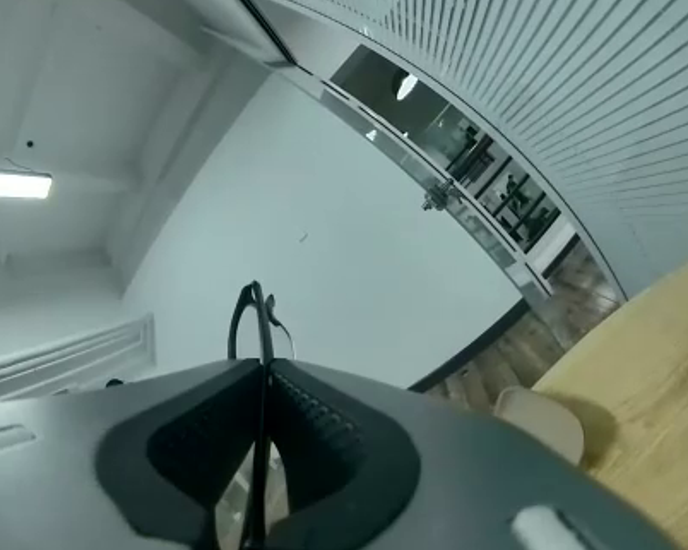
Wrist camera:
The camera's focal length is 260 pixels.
How far back from the lens is point (218,86) (m)? A rough figure will do. Format: JSON

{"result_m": 1.7}

Is the camera closer to point (161,201) than to point (129,91)? Format: JSON

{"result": false}

depth of point (67,283)
[m] A rough figure will do. Format: JSON

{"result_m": 1.8}

Estimate how far from the lens point (190,124) is. [m] A rough figure will do. Format: JSON

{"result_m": 1.8}

What's the depth of point (168,244) in this frame (m)? A rough figure will do. Format: JSON

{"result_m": 2.0}

Estimate the true distance between point (190,124) and point (161,201). [m] A rough figure will do. Format: JSON

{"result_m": 0.8}

